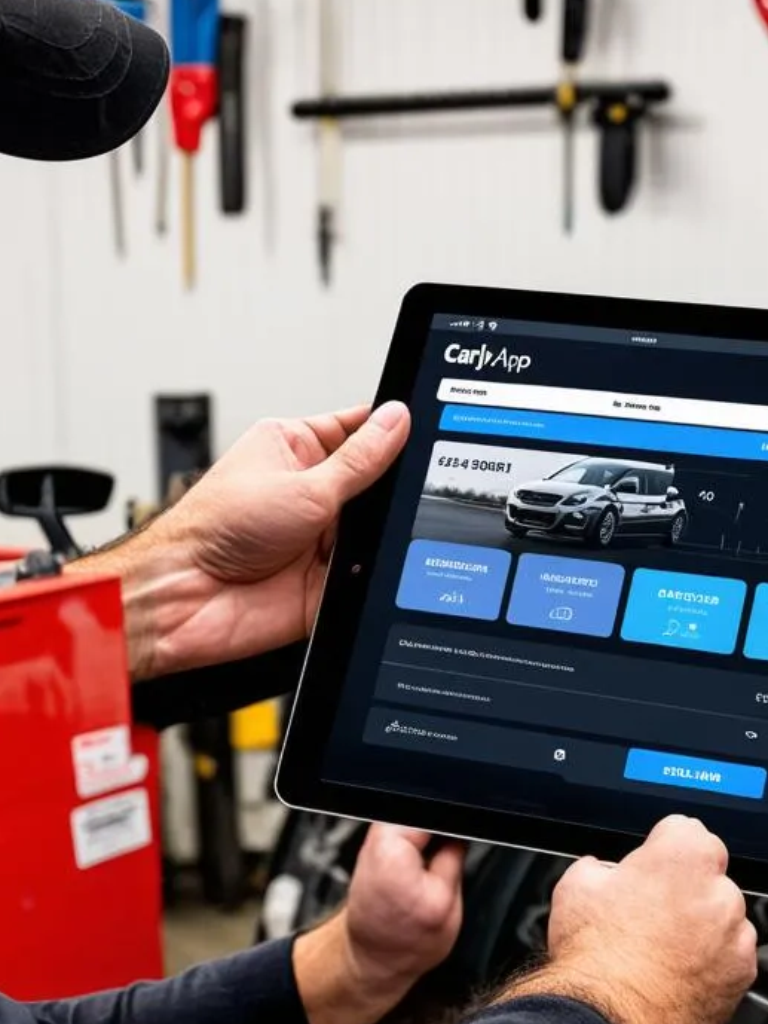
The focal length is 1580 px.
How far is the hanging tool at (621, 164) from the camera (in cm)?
310.5
